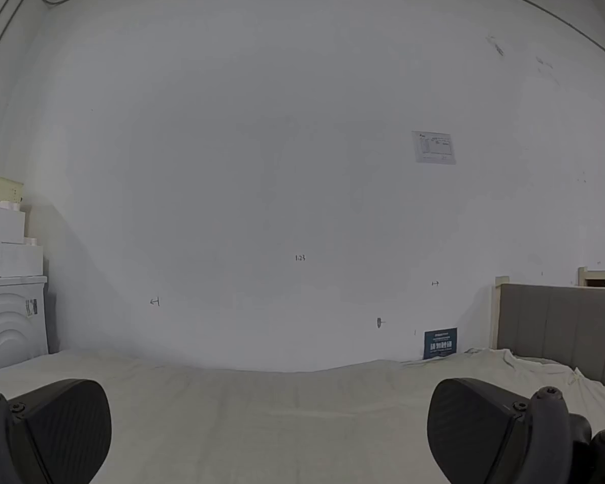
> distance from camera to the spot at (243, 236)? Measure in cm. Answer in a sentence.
The spot at (243, 236) sits 119.0 centimetres from the camera.
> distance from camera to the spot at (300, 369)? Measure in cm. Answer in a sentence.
The spot at (300, 369) sits 114.9 centimetres from the camera.
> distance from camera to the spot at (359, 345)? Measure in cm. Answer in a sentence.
The spot at (359, 345) sits 117.7 centimetres from the camera.
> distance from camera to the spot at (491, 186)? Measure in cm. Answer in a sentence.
The spot at (491, 186) sits 127.4 centimetres from the camera.
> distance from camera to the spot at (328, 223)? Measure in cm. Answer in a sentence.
The spot at (328, 223) sits 121.5 centimetres from the camera.
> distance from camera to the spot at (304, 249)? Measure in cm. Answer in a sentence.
The spot at (304, 249) sits 120.0 centimetres from the camera.
